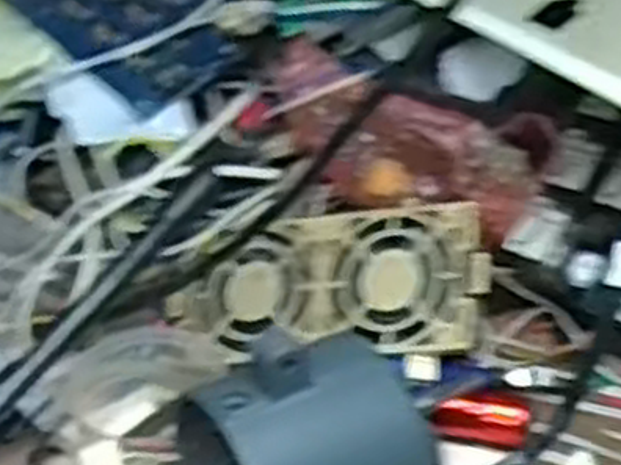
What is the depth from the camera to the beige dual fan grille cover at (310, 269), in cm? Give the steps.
Edge pixels: (166, 305), (484, 305)
True size across the line of sight ≈ 14.2 cm
Size in pixels = 484 - 166 = 318 px
Focal length ≈ 1240 px
Distance from the camera = focal length * true size / size in pixels = 1240 * 14.2 / 318 = 55.4 cm
